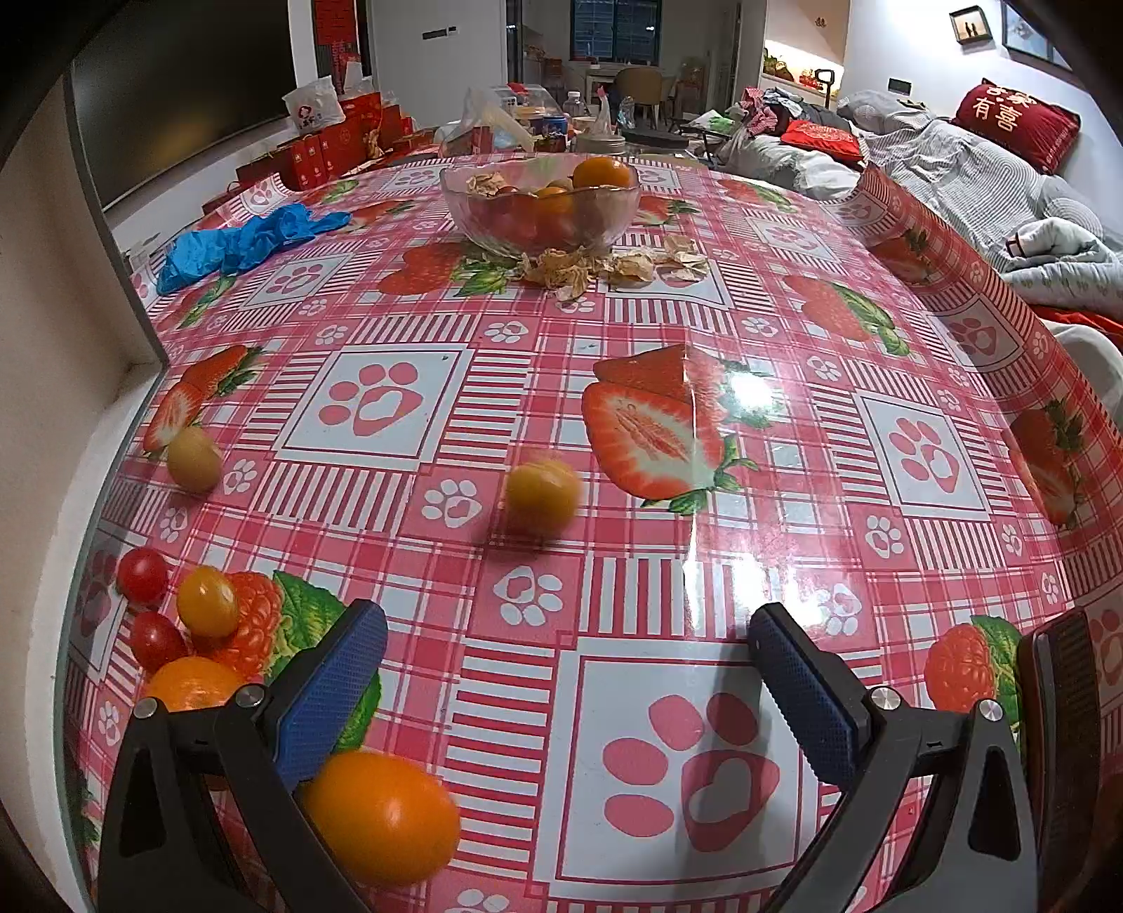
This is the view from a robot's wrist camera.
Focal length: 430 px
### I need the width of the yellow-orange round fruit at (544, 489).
About 0.9 in

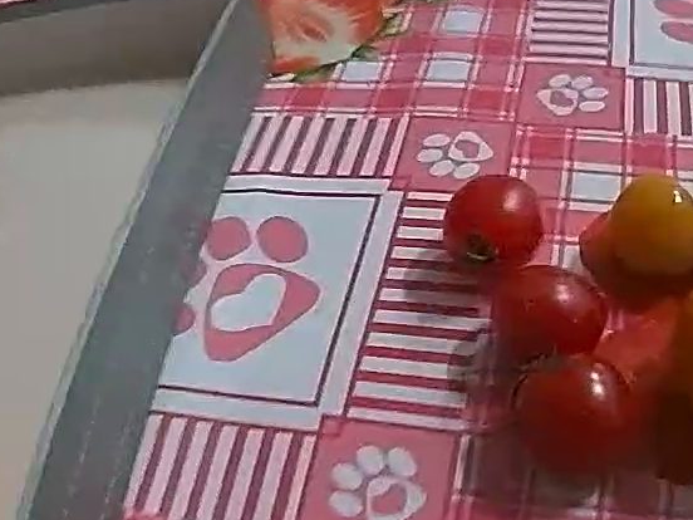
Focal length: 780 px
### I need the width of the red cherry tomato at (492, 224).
About 0.9 in

